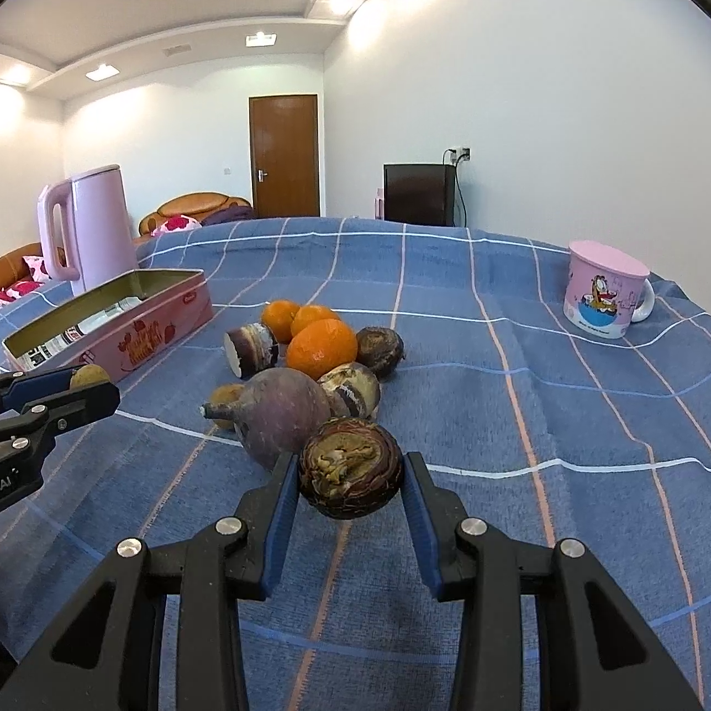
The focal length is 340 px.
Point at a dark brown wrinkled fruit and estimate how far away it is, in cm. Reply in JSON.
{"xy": [351, 462], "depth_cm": 10.6}
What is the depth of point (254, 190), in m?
3.786
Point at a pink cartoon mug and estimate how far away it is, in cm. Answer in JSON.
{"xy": [609, 283], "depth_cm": 25.7}
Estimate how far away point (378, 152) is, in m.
2.343
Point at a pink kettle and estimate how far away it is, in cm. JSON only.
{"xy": [96, 238], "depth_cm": 40.6}
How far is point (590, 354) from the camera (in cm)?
25.6
